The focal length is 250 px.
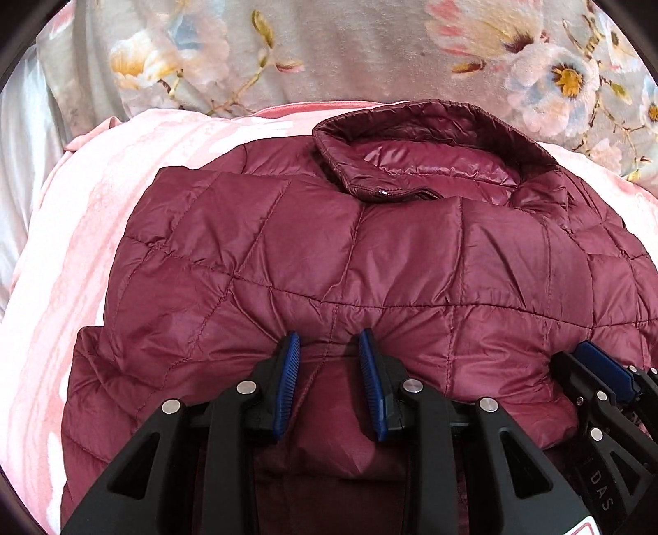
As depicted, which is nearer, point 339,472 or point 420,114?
point 339,472

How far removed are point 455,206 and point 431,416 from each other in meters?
0.12

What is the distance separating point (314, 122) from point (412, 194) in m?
0.22

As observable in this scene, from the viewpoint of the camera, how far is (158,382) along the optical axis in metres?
0.10

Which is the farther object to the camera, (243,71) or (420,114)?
(243,71)

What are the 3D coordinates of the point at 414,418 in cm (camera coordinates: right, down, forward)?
(2.5, 4.2, 6.5)

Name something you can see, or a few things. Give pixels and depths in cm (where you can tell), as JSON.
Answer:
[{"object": "jacket", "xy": [370, 255], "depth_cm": 13.3}, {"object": "blanket", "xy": [82, 231]}]

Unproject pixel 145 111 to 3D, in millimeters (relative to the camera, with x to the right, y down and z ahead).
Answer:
(-342, -306, 304)

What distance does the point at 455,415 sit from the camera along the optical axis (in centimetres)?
6.5

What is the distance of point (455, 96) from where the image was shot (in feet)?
0.92

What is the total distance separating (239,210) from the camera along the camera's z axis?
15.4 centimetres

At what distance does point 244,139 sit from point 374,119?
0.17m

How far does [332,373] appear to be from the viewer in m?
0.10

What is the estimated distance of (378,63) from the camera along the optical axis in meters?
0.25

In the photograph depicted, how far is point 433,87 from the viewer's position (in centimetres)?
27.4

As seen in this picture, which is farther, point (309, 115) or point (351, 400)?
point (309, 115)

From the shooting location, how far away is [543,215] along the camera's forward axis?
12.8cm

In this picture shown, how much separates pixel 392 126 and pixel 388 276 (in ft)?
0.57
